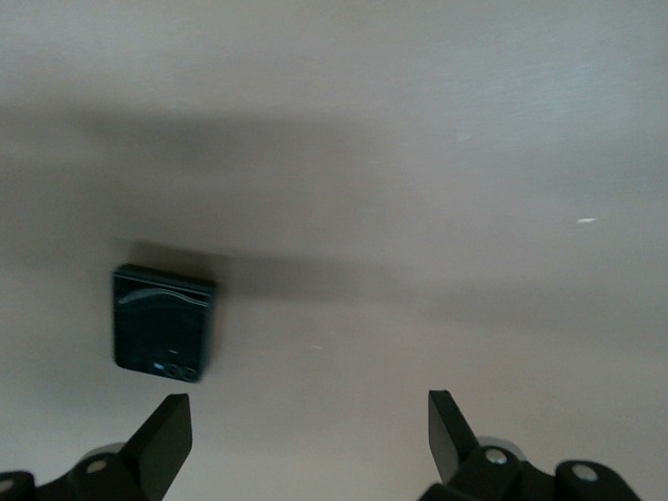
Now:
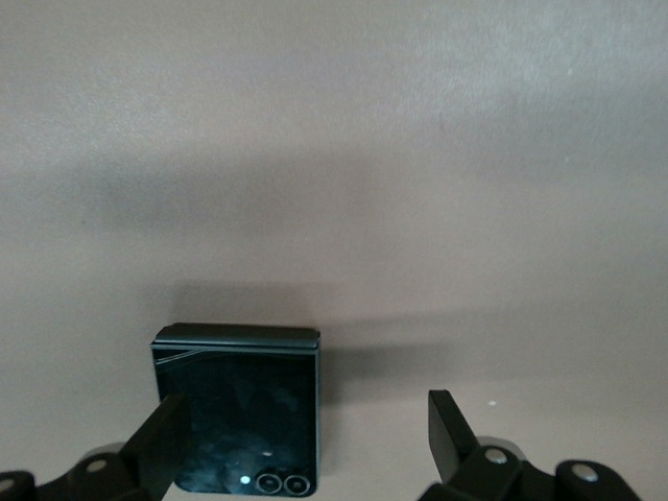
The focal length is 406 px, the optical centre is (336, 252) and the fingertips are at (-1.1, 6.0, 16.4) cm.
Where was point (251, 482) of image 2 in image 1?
[161, 368]
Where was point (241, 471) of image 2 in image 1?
[156, 360]
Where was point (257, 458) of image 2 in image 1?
[167, 353]
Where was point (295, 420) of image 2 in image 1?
[193, 334]
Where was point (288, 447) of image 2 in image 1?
[187, 350]
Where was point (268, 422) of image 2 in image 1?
[177, 332]
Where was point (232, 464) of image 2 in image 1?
[151, 355]
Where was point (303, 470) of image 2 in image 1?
[194, 365]
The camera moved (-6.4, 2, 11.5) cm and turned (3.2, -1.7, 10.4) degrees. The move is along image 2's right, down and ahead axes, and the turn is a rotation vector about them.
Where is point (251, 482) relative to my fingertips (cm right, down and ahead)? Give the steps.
In image 1: (161, 368)
Lens distortion: small
Corrected for the turn = (161, 368) rotated by (-3.2, 1.7, -10.4) degrees = (198, 420)
Shift in y = 420 - 482 = -62 px
Pixels from centre = 420 - 252 = 168 px
Depth = (focal length · move down - pixels from centre · move ahead) / shift = (406 · 2 - 168 · 11.5) / (-62) = (812 - 1932) / (-62) = -1120 / (-62) = 18.1 cm
Right of the camera ≈ -3.9 cm
Down from the camera ≈ 10.4 cm
From the fingertips = (right, down, depth) - fingertips = (-3.9, 10.4, 18.1) - (-1.1, 6.0, 16.4) = (-2.8, 4.4, 1.7) cm
Between the fingers? no
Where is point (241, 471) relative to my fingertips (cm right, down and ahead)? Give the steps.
In image 1: (156, 360)
Lens distortion: small
Corrected for the turn = (156, 360) rotated by (-3.2, 1.7, -10.4) degrees = (191, 413)
Shift in y = 413 - 471 = -58 px
Pixels from centre = 413 - 252 = 161 px
Depth = (focal length · move down - pixels from centre · move ahead) / shift = (406 · 2 - 161 · 11.5) / (-58) = (812 - 1851.5) / (-58) = -1039.5 / (-58) = 17.9 cm
Right of the camera = (x - centre x) · depth / focal length = (241 - 336) · 17.9 / 406 = -4.2 cm
Down from the camera = (y - centre y) · depth / focal length = (471 - 252) · 17.9 / 406 = 9.7 cm
From the fingertips = (right, down, depth) - fingertips = (-4.2, 9.7, 17.9) - (-1.1, 6.0, 16.4) = (-3.1, 3.7, 1.5) cm
Between the fingers? no
